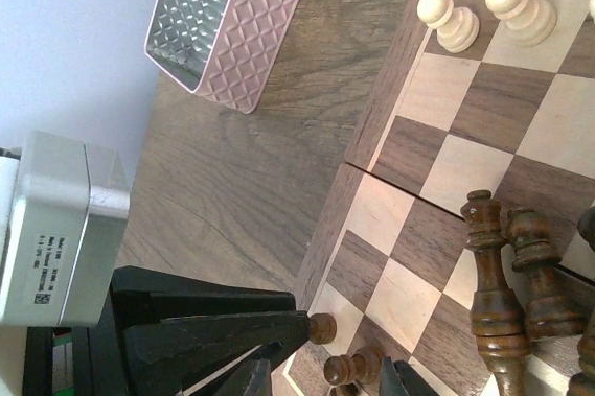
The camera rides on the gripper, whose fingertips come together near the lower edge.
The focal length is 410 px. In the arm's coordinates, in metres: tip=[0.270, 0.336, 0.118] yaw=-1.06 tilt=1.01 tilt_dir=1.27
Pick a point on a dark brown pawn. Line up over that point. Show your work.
Dark brown pawn: pixel (551, 315)
Going straight down, the gripper lands at: (483, 366)
Error right in the picture ~ 0.030 m
Error up in the picture ~ 0.016 m
Picture right, in the arm's axes = (cos(yaw), sin(yaw)) = (cos(-1.06), sin(-1.06)) = (0.489, -0.872)
Picture up, in the arm's axes = (-sin(yaw), cos(yaw)) = (0.872, 0.489)
Move = error right * picture right + error up * picture up = 0.030 * (0.489, -0.872) + 0.016 * (0.872, 0.489) = (0.029, -0.018) m
Goal = tip + move = (0.270, 0.336) + (0.029, -0.018) = (0.299, 0.318) m
Length of the move = sqrt(0.029**2 + (-0.018)**2) = 0.034 m
Lined up to begin with (within 0.02 m)? 0.034 >= 0.02, so no
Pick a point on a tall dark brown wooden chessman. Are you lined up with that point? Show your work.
Tall dark brown wooden chessman: pixel (498, 316)
Going straight down, the gripper lands at: (483, 366)
Error right in the picture ~ 0.015 m
Error up in the picture ~ 0.017 m
Picture right, in the arm's axes = (cos(yaw), sin(yaw)) = (cos(-1.06), sin(-1.06)) = (0.489, -0.872)
Picture up, in the arm's axes = (-sin(yaw), cos(yaw)) = (0.872, 0.489)
Move = error right * picture right + error up * picture up = 0.015 * (0.489, -0.872) + 0.017 * (0.872, 0.489) = (0.022, -0.005) m
Goal = tip + move = (0.270, 0.336) + (0.022, -0.005) = (0.292, 0.331) m
Length of the move = sqrt(0.022**2 + (-0.005)**2) = 0.023 m
Lined up (within 0.02 m)? 0.023 >= 0.02, so no
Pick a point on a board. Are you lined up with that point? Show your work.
Board: pixel (544, 124)
Going straight down, the gripper lands at: (483, 366)
Error right in the picture ~ 0.031 m
Error up in the picture ~ 0.081 m
Picture right, in the arm's axes = (cos(yaw), sin(yaw)) = (cos(-1.06), sin(-1.06)) = (0.489, -0.872)
Picture up, in the arm's axes = (-sin(yaw), cos(yaw)) = (0.872, 0.489)
Move = error right * picture right + error up * picture up = 0.031 * (0.489, -0.872) + 0.081 * (0.872, 0.489) = (0.086, 0.013) m
Goal = tip + move = (0.270, 0.336) + (0.086, 0.013) = (0.356, 0.349) m
Length of the move = sqrt(0.086**2 + 0.013**2) = 0.087 m
Lined up (within 0.02 m)? 0.087 >= 0.02, so no
